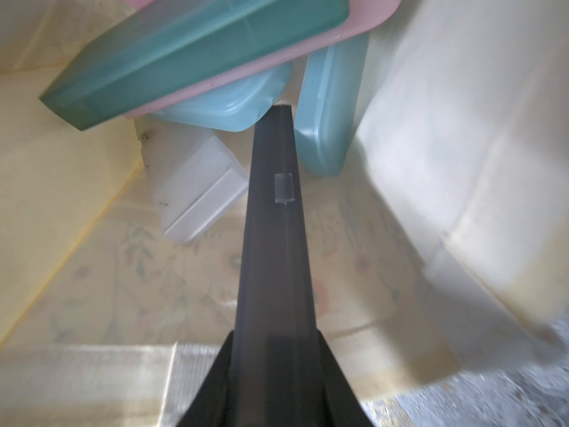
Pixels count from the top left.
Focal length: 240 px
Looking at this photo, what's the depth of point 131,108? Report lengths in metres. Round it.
Its depth is about 0.12 m.

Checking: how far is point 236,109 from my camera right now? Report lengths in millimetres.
About 131 mm.

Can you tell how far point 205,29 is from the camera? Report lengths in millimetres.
89 mm or so.

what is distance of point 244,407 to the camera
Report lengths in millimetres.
The camera is 63 mm from point 244,407.

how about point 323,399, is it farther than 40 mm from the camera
Yes

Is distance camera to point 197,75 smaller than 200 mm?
Yes

